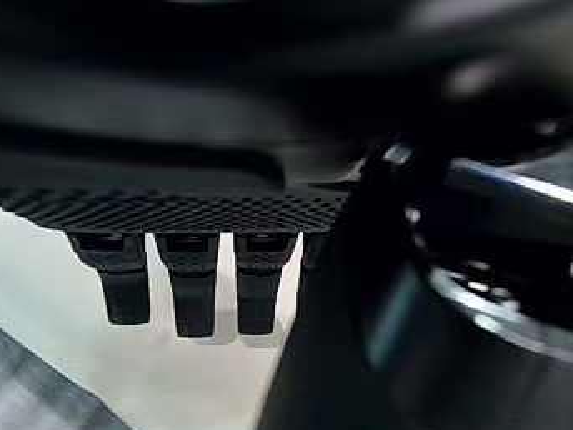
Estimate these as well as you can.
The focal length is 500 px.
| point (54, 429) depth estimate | 53.2 centimeters. |
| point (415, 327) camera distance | 6.0 centimeters. |
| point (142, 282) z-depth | 14.4 centimeters. |
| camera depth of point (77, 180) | 7.1 centimeters. |
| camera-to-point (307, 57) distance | 5.5 centimeters. |
